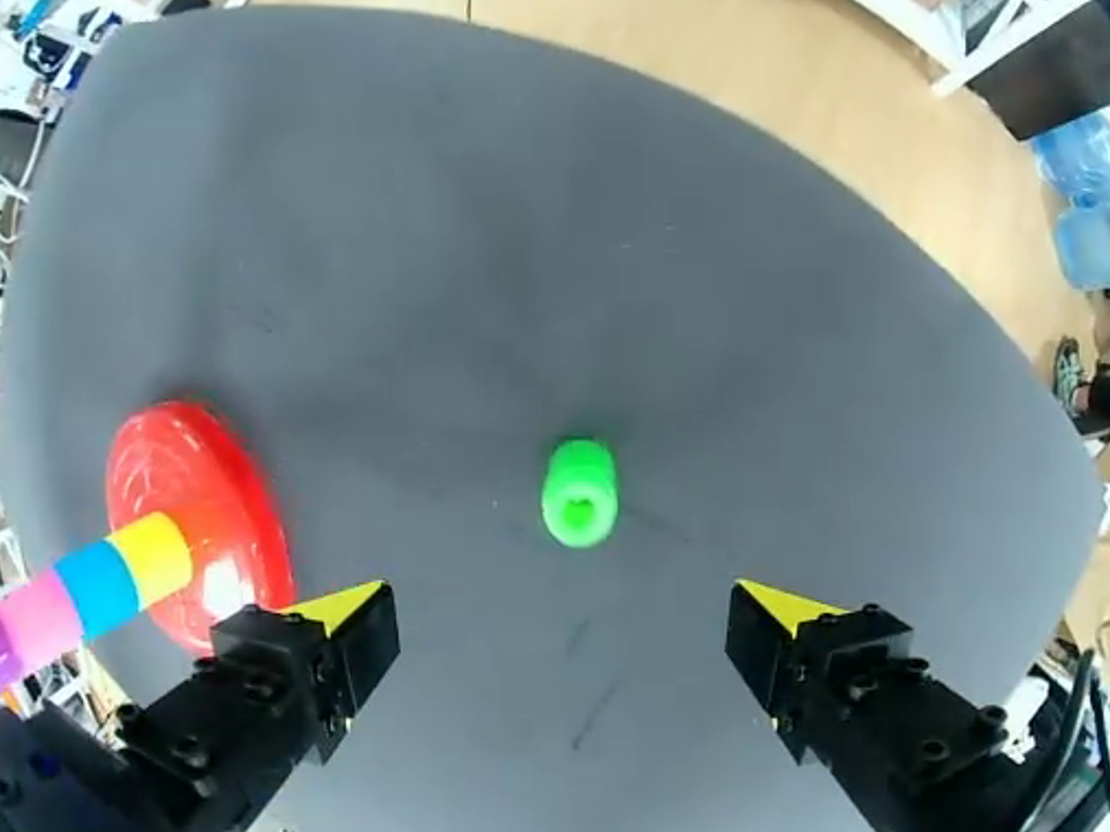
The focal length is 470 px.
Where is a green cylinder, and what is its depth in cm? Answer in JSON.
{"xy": [579, 493], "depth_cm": 14.1}
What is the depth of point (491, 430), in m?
0.19
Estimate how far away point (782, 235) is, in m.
0.17
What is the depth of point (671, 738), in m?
0.22
